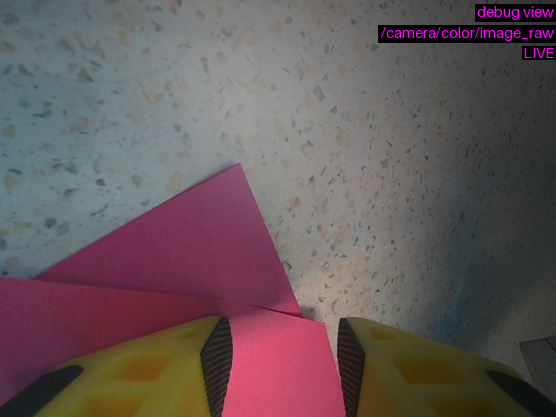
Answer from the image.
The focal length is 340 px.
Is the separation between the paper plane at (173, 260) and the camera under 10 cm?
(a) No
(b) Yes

b

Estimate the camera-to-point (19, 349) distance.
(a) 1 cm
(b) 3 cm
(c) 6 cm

c

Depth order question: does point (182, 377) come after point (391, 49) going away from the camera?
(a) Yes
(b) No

b

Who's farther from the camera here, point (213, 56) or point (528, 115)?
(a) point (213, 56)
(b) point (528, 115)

b

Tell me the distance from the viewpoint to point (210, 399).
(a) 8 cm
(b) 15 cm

a

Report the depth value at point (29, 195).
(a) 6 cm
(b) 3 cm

a

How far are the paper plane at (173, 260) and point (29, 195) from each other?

3 cm

